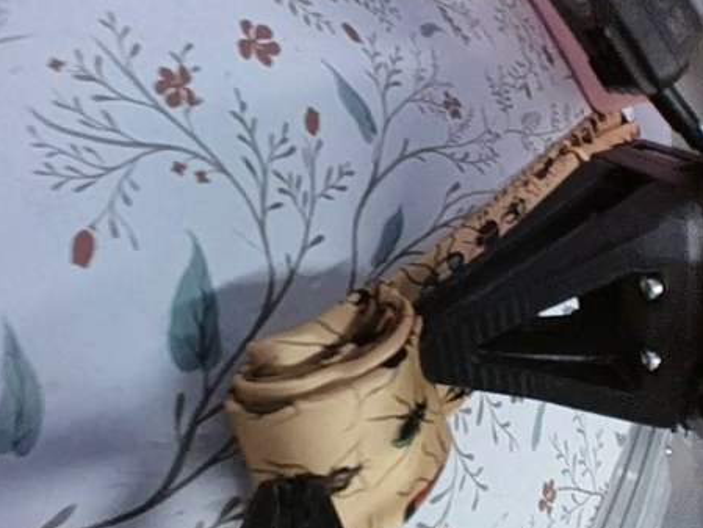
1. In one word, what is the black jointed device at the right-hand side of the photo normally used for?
Gripping
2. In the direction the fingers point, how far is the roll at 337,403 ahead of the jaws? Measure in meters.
0.014
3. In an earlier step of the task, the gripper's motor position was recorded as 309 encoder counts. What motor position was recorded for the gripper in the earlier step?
309 encoder counts
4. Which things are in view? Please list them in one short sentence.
In view are a rolled tan strip with an insect pattern, a pale surface with a floral and leaf pattern, and black gripper fingers.
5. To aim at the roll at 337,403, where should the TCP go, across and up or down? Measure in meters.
right 0.009, then up 0.013
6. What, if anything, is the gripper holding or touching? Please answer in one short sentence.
The gripper is touching a rolled tan material printed with dark insects.
